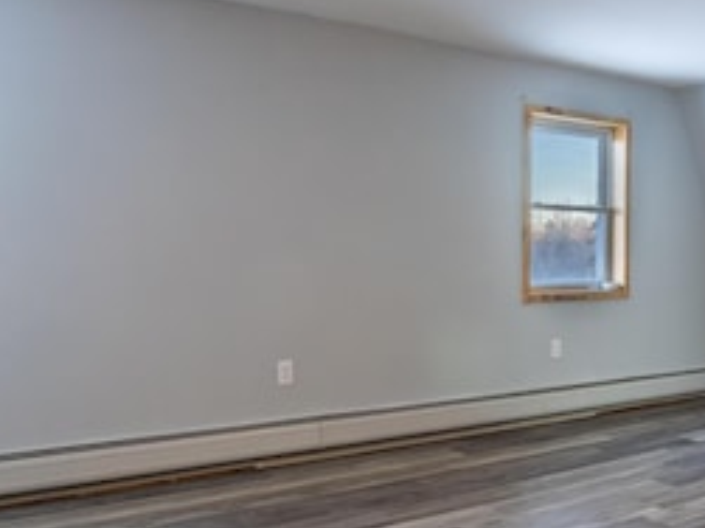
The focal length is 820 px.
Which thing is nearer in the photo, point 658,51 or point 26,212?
point 26,212

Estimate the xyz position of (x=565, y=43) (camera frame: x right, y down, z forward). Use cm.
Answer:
(129, -131, 480)

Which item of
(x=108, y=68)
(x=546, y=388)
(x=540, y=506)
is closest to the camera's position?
(x=540, y=506)

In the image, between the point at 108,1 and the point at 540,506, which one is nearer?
the point at 540,506

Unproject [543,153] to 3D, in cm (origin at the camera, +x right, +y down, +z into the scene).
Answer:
(132, -76, 550)

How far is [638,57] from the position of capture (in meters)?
4.98

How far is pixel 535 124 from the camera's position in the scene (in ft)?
17.7

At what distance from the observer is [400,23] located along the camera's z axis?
15.2ft

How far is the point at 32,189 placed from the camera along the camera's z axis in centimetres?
404

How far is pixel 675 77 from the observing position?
5426 mm

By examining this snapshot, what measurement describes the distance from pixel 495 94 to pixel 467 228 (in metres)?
0.89

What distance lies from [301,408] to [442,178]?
1.60 m

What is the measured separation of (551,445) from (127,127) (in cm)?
283

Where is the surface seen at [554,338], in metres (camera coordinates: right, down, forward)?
(1.40, 0.51, 5.44)

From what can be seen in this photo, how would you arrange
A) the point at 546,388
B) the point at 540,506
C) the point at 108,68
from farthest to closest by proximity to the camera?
the point at 546,388 → the point at 108,68 → the point at 540,506

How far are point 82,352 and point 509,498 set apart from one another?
210 cm

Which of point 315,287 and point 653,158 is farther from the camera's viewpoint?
point 653,158

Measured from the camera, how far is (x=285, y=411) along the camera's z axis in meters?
4.57

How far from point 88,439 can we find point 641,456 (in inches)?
112

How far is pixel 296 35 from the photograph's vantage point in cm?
460

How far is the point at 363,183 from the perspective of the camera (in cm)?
478

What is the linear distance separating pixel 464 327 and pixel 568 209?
1220 millimetres

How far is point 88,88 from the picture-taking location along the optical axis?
4151 millimetres
